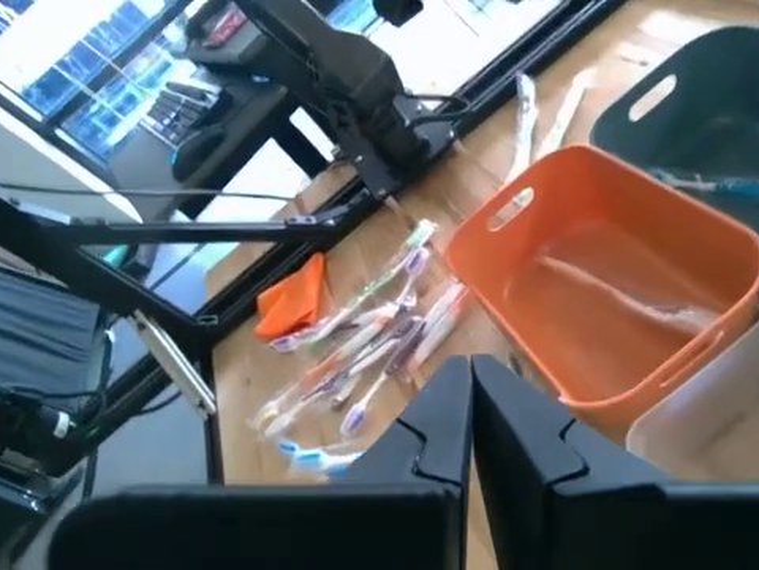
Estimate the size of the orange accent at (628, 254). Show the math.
True size ≈ 16.4 cm
Edges: (522, 349), (691, 199)
Size in the image = √((691 - 522)² + (349 - 199)²) = 226 px
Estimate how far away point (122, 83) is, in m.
3.089
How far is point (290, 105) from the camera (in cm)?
94.3
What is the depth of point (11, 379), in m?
2.275
